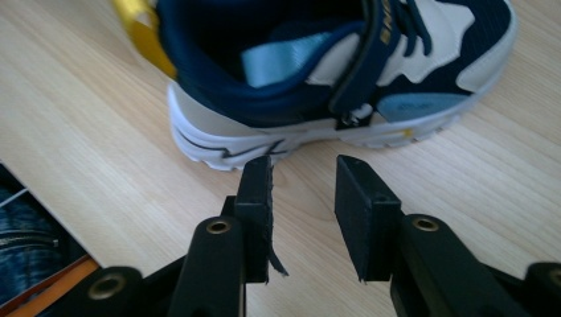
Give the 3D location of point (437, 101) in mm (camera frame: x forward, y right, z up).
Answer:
(164, 90, 33)

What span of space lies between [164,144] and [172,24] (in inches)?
4.56

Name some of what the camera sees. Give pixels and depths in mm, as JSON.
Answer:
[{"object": "white sole", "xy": [225, 141], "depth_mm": 168}]

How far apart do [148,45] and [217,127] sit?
0.057 metres

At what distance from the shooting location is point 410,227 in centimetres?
6.7

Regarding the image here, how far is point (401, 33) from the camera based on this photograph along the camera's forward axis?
0.145 meters

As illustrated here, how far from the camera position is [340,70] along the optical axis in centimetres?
12.3

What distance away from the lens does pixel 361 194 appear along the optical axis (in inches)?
3.01

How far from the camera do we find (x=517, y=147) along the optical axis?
191 millimetres

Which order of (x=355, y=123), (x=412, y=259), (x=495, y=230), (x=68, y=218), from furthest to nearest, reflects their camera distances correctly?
(x=68, y=218) → (x=495, y=230) → (x=355, y=123) → (x=412, y=259)

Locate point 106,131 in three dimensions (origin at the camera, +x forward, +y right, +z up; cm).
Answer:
(21.6, -13.1, 2.0)

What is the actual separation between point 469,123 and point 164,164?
8.48 inches

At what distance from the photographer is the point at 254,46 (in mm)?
151

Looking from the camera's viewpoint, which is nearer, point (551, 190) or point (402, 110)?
point (402, 110)

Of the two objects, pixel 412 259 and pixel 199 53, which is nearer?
pixel 412 259

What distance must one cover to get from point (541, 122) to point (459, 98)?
76 mm

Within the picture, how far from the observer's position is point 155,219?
0.196 metres

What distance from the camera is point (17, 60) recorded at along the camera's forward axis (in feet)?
0.786
